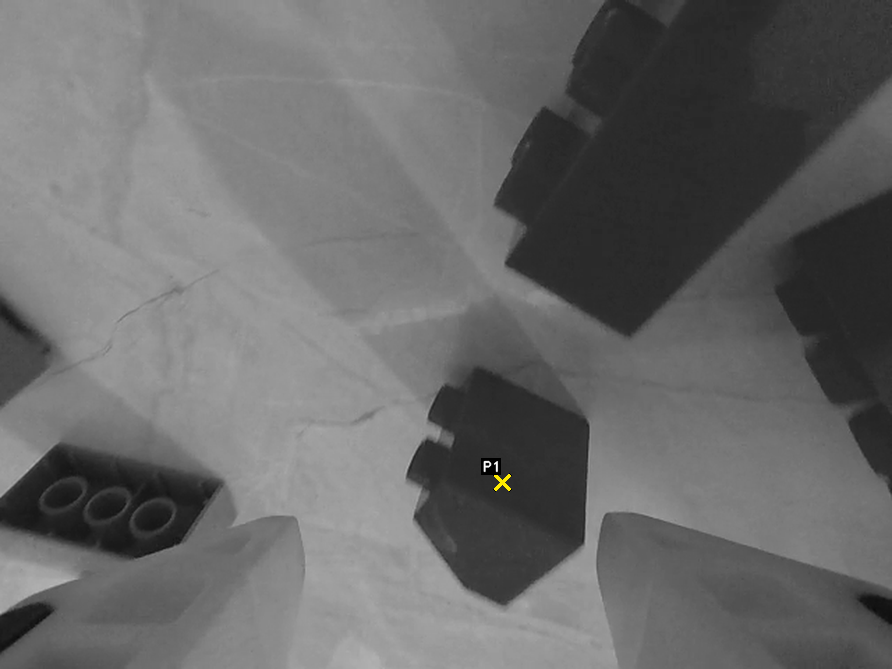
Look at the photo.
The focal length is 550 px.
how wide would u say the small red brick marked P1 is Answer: 3.4 centimeters
